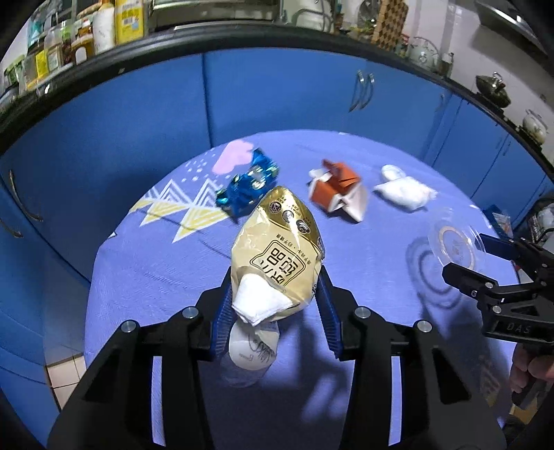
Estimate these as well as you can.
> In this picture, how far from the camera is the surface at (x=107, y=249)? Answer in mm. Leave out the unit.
167
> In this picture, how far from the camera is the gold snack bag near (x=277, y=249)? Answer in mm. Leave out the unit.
96
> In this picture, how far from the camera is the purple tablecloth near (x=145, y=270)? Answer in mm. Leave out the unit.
160
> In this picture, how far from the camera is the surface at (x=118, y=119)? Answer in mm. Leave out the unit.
202
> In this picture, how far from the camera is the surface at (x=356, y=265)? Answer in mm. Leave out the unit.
182
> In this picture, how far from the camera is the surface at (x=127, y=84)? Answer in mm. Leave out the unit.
177
